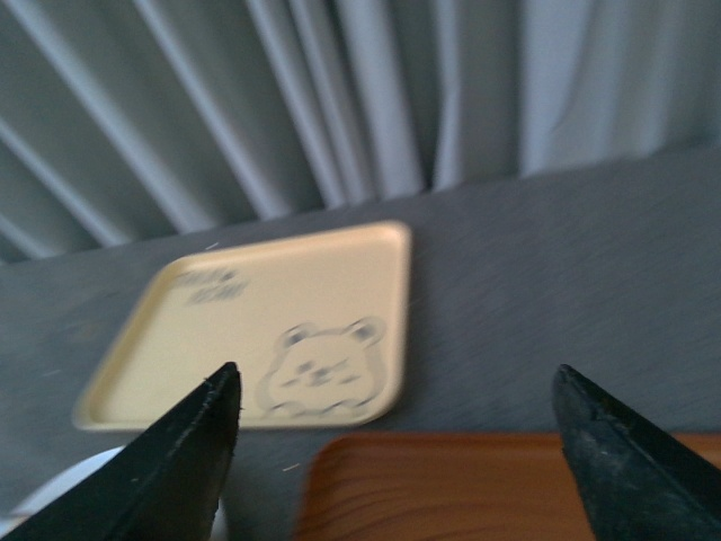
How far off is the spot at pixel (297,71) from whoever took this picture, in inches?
Close to 16.9 inches.
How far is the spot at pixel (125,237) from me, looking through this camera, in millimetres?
654 millimetres from the camera.
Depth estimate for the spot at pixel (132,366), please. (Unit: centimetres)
Depth: 46.1 centimetres.
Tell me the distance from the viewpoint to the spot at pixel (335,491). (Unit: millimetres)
The camera is 300 millimetres from the spot at pixel (335,491).
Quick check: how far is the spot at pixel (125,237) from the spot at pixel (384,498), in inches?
About 21.7 inches apart.
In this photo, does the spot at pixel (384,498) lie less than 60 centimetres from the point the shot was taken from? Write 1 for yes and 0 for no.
1
